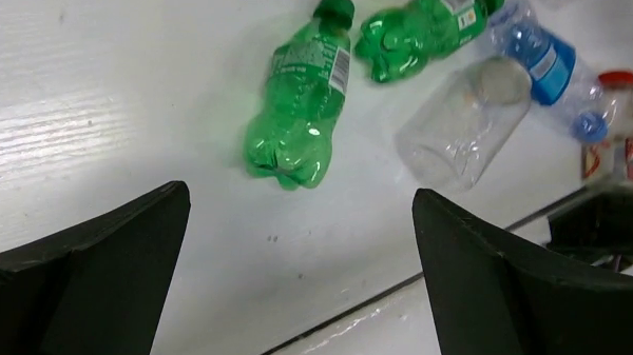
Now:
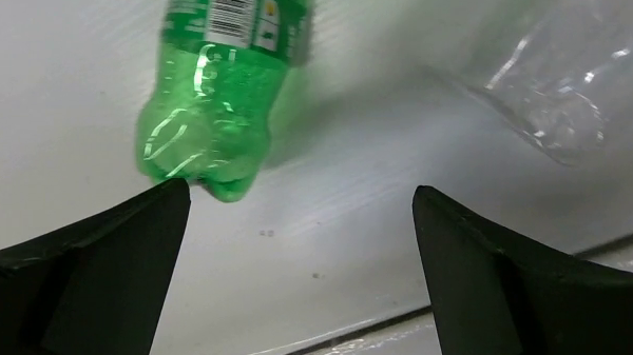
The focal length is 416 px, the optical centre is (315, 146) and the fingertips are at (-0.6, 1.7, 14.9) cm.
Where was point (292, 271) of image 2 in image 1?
[282, 272]
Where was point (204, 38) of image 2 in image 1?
[328, 82]
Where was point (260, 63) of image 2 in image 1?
[341, 106]
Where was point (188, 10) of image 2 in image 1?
[319, 64]
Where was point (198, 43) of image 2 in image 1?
[324, 85]
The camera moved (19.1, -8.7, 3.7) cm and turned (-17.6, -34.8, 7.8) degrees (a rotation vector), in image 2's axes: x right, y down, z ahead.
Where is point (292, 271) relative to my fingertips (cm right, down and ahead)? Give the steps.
Same point in image 1: (282, 272)
Lens distortion: small
Corrected for the turn = (282, 272) rotated by (17.6, 34.8, -7.8) degrees = (565, 130)
Parallax in x = 565 - 292 = 273 px
Pixels from centre = 565 - 315 = 250 px
Depth = (focal length * move right - pixels from centre * move ahead) / parallax = (416 * 19.1 - 250 * 3.7) / 273 = (7945.6 - 925) / 273 = 7020.6 / 273 = 25.7 cm
Right of the camera = (x - centre x) * depth / focal length = (292 - 315) * 25.7 / 416 = -1.4 cm
Down from the camera = (y - centre y) * depth / focal length = (271 - 146) * 25.7 / 416 = 7.7 cm
Offset = (right, down, depth) - fingertips = (-1.4, 7.7, 25.7) - (-0.6, 1.7, 14.9) = (-0.8, 6.0, 10.8) cm
Between the fingers? no
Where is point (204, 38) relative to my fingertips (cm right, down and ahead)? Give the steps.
Same point in image 1: (328, 82)
Lens distortion: small
Corrected for the turn = (328, 82) rotated by (17.6, 34.8, -7.8) degrees = (622, -124)
Parallax in x = 622 - 204 = 418 px
Pixels from centre = 622 - 315 = 307 px
Depth = (focal length * move right - pixels from centre * move ahead) / parallax = (416 * 19.1 - 307 * 3.7) / 418 = (7945.6 - 1135.9) / 418 = 6809.7 / 418 = 16.3 cm
Right of the camera = (x - centre x) * depth / focal length = (204 - 315) * 16.3 / 416 = -4.3 cm
Down from the camera = (y - centre y) * depth / focal length = (38 - 146) * 16.3 / 416 = -4.2 cm
Offset = (right, down, depth) - fingertips = (-4.3, -4.2, 16.3) - (-0.6, 1.7, 14.9) = (-3.7, -5.9, 1.4) cm
Between the fingers? no
